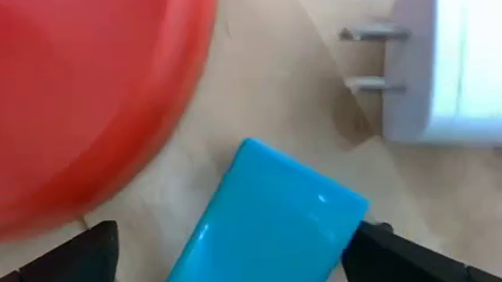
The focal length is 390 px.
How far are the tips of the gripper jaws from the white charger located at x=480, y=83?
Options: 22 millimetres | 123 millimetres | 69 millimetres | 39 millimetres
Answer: 69 millimetres
